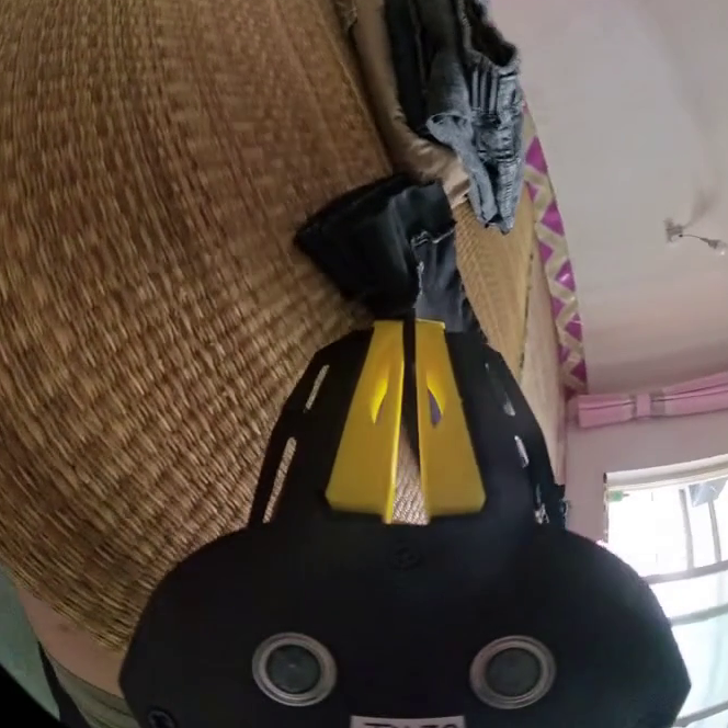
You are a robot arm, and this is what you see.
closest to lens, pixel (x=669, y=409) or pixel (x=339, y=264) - Pixel (x=339, y=264).
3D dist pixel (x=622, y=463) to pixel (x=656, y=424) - 0.65 metres.
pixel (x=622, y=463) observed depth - 2.36 metres.
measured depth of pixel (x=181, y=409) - 0.16 metres.
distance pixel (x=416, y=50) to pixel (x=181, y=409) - 0.47 metres.
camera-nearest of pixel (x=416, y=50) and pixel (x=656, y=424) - Pixel (x=416, y=50).
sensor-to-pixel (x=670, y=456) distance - 2.05 metres.
